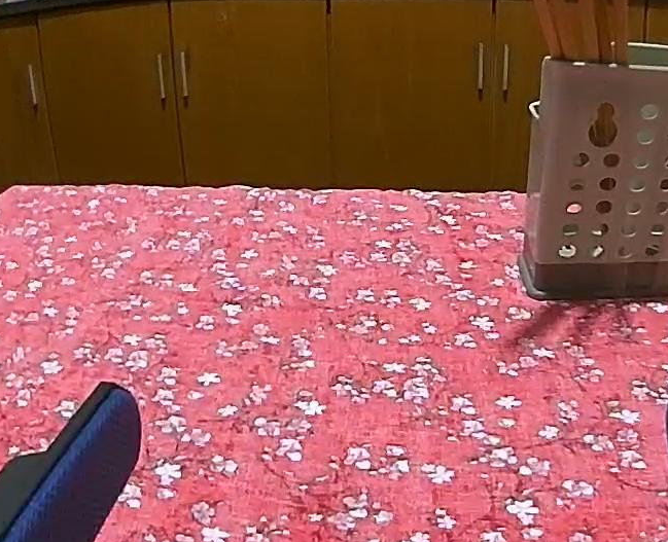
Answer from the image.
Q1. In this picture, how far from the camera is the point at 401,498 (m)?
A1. 0.241

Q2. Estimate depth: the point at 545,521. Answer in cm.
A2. 22.2

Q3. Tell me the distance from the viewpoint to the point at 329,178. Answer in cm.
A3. 154.6

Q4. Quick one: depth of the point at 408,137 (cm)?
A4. 147.6

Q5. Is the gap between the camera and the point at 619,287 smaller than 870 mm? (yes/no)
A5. Yes.

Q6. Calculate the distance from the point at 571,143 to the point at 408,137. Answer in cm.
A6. 119.2

